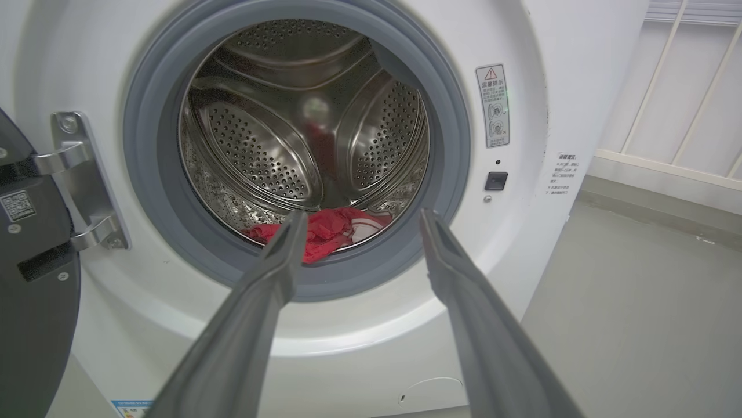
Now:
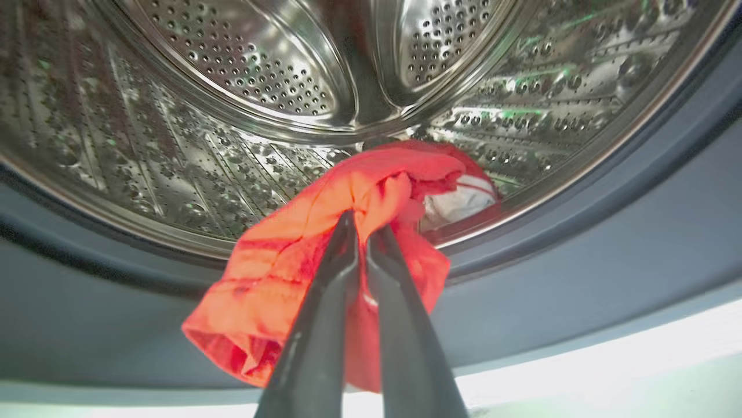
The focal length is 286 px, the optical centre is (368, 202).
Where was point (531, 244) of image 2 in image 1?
[383, 233]
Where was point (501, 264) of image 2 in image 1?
[370, 245]
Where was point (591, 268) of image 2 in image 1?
[400, 232]
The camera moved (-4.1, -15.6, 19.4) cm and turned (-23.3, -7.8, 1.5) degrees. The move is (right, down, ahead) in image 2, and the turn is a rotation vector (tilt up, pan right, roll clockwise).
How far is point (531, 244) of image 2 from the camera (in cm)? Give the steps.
Match in image 1: (383, 233)
Lens distortion: small
Corrected for the turn = (383, 233) rotated by (23.3, 7.8, -1.5) degrees = (424, 112)
Shift in y = 112 - 244 = -132 px
Pixels from centre = 112 - 202 = -90 px
Depth = (focal length * move down - pixels from centre * move ahead) / shift = (286 * (-15.6) - (-90) * 19.4) / (-132) = (-4461.6 - (-1746)) / (-132) = -2715.6 / (-132) = 20.6 cm
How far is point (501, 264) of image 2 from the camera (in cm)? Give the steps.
Match in image 1: (370, 245)
Lens distortion: small
Corrected for the turn = (370, 245) rotated by (23.3, 7.8, -1.5) degrees = (410, 126)
Shift in y = 126 - 264 = -138 px
Pixels from centre = 126 - 202 = -76 px
Depth = (focal length * move down - pixels from centre * move ahead) / shift = (286 * (-15.6) - (-76) * 19.4) / (-138) = (-4461.6 - (-1474.4)) / (-138) = -2987.2 / (-138) = 21.6 cm
